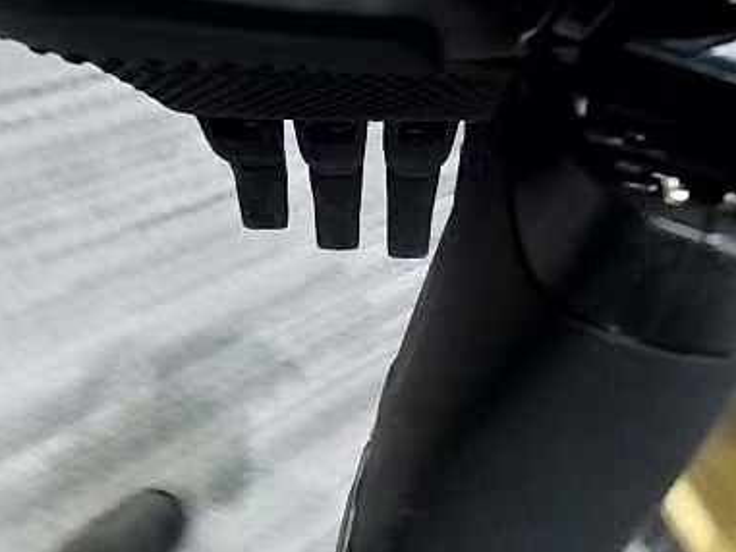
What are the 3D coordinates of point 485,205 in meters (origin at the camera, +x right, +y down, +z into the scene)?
(0.012, -0.007, 0.058)

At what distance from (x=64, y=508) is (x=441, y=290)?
1.821 ft

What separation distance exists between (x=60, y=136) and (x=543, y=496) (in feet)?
2.012

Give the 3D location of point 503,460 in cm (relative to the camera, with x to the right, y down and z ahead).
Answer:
(1.5, 2.0, 6.6)

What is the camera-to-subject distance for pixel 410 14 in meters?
0.052

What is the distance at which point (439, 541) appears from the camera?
0.078 m

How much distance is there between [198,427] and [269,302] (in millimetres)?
131

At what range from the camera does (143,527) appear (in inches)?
20.70

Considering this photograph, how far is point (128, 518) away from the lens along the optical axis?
526mm

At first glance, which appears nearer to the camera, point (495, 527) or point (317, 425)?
point (495, 527)

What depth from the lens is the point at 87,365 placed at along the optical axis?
1.778 ft

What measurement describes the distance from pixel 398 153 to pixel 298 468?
50.4 cm

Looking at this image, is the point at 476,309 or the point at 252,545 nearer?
the point at 476,309

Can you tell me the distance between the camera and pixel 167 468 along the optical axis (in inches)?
21.44

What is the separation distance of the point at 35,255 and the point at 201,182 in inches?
6.31

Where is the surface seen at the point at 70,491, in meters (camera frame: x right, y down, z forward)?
(-0.249, 0.179, 0.522)

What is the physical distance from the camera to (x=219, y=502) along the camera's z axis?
1.806 ft

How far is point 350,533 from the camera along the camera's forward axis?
99 millimetres

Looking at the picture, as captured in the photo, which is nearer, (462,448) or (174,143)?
(462,448)

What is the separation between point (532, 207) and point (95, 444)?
22.14 inches

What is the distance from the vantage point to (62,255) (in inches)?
21.74
